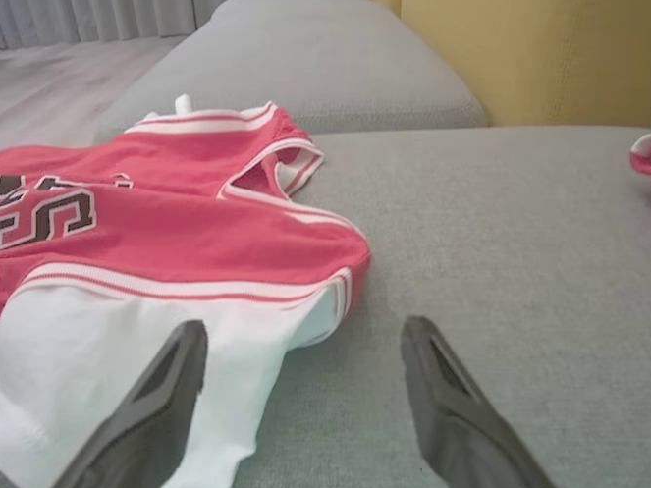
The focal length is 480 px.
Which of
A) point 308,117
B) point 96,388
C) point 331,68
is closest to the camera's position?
point 96,388

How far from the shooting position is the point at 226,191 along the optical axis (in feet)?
0.908

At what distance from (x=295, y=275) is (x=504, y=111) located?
0.564 meters

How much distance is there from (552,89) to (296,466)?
0.575 metres

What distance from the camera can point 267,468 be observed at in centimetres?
16.3

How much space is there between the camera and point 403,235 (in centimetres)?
27.8

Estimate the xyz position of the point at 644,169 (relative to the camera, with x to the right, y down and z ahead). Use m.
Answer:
(0.196, -0.045, 0.311)

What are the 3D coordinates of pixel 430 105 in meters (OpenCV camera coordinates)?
(0.136, -0.180, 0.665)

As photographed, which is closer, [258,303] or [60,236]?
[258,303]

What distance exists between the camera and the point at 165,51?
302.7 centimetres

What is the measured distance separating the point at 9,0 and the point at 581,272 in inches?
167.30

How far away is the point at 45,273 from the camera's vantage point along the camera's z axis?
0.197m

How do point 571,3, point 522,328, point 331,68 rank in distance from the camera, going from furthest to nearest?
point 331,68, point 571,3, point 522,328

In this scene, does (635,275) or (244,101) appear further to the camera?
(244,101)

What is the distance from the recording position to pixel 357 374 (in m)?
0.195

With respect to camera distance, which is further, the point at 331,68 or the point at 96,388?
the point at 331,68

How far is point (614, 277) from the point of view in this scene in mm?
247

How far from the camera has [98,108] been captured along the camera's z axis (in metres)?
2.001

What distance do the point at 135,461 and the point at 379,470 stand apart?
0.378ft

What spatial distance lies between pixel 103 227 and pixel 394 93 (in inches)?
19.87

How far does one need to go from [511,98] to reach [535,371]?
54.8 cm

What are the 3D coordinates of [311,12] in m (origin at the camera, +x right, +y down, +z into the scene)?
(-0.035, -0.547, 1.206)

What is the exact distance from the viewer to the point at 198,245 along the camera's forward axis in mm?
237
